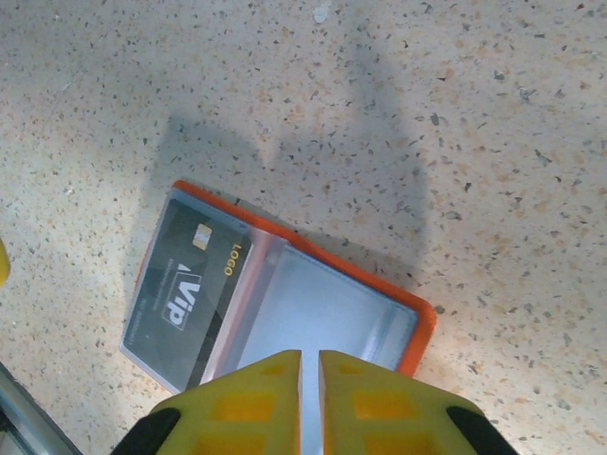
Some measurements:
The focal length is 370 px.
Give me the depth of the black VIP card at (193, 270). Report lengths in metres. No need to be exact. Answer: Approx. 0.18 metres.
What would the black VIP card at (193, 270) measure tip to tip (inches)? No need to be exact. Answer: Approx. 3 inches.
